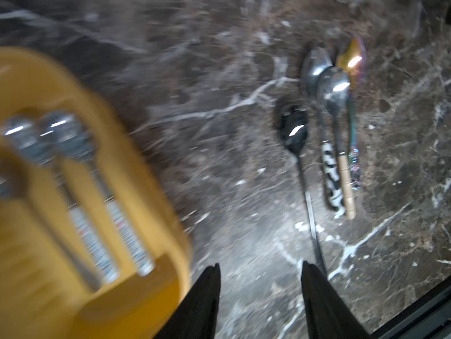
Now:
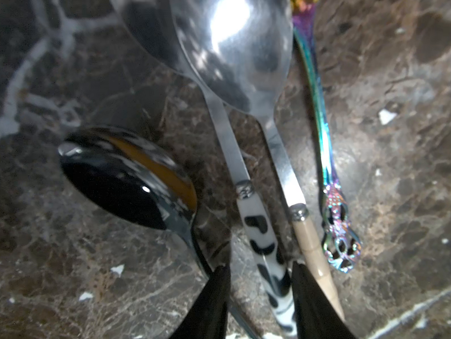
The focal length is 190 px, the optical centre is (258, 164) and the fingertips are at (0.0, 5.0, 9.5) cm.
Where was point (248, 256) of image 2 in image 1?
[319, 173]
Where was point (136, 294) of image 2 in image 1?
[264, 185]
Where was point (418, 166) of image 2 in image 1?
[382, 147]
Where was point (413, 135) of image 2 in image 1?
[380, 135]
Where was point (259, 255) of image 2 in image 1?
[329, 168]
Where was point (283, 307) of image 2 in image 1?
[336, 195]
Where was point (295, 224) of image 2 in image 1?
[339, 157]
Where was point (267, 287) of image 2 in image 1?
[330, 185]
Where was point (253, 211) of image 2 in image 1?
[328, 149]
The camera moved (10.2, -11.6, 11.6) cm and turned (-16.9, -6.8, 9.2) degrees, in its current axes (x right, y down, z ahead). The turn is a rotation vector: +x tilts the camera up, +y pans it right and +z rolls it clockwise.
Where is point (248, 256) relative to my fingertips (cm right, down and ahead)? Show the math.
Same point in image 1: (319, 173)
Lens distortion: small
With the camera's turn undone = (319, 173) rotated by (16.9, 6.8, -9.2) degrees = (344, 102)
Parallax in y = 102 - 256 = -154 px
Pixels from centre = 102 - 164 = -62 px
Depth = (focal length × move down - pixels from centre × move ahead) / parallax = (190 × (-11.6) - (-62) × 11.6) / (-154) = (-2204 - (-719.2)) / (-154) = -1484.8 / (-154) = 9.6 cm
Right of the camera ≈ -0.5 cm
Down from the camera ≈ 4.3 cm
Offset = (right, down, depth) - fingertips = (-0.5, 4.3, 9.6) - (0.0, 5.0, 9.5) = (-0.5, -0.7, 0.1) cm
Would the fingertips close on that exact spot? yes
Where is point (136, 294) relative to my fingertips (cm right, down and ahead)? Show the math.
Same point in image 1: (264, 185)
Lens distortion: small
With the camera's turn undone = (264, 185) rotated by (16.9, 6.8, -9.2) degrees = (286, 125)
Parallax in y = 125 - 294 = -169 px
Pixels from centre = 125 - 164 = -39 px
Depth = (focal length × move down - pixels from centre × move ahead) / parallax = (190 × (-11.6) - (-39) × 11.6) / (-169) = (-2204 - (-452.4)) / (-169) = -1751.6 / (-169) = 10.4 cm
Right of the camera ≈ -6.7 cm
Down from the camera ≈ 6.6 cm
Offset = (right, down, depth) - fingertips = (-6.7, 6.6, 10.4) - (0.0, 5.0, 9.5) = (-6.7, 1.6, 0.9) cm
Would the fingertips close on that exact spot? no
